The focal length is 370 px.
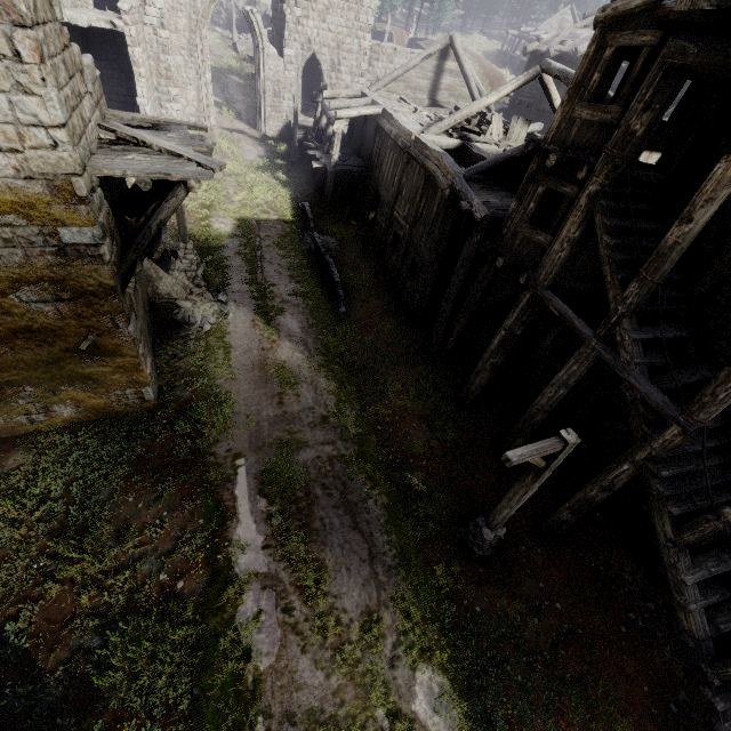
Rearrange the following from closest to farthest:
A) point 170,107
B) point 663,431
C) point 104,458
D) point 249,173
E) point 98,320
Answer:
point 663,431 → point 98,320 → point 104,458 → point 249,173 → point 170,107

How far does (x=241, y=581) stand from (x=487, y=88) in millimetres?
48255

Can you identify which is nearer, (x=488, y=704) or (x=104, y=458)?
(x=488, y=704)

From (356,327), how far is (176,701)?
1192cm

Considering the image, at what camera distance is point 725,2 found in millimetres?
5477

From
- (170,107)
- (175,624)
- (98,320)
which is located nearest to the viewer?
(175,624)

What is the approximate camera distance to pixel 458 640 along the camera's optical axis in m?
8.12

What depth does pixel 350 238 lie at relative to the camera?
2019 centimetres

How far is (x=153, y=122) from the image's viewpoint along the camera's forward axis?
10.4 m

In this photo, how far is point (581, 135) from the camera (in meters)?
8.66

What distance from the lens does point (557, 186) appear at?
9.23 meters

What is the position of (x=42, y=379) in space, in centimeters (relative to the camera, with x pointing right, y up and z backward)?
(-788, -35, -893)

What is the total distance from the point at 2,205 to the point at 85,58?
5.16 meters

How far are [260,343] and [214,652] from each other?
8.95 m

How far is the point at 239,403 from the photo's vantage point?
1141 centimetres

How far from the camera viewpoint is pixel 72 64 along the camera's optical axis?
7.32 metres

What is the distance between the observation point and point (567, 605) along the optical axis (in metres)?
9.04

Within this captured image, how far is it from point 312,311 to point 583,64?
10.9 metres

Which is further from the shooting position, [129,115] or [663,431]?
[129,115]

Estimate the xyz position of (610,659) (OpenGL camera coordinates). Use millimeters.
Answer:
(5588, -6708, -8336)

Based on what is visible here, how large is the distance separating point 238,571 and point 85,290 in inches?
278

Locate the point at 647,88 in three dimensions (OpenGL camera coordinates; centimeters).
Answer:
(543, 534, -705)

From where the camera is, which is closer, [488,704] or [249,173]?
[488,704]
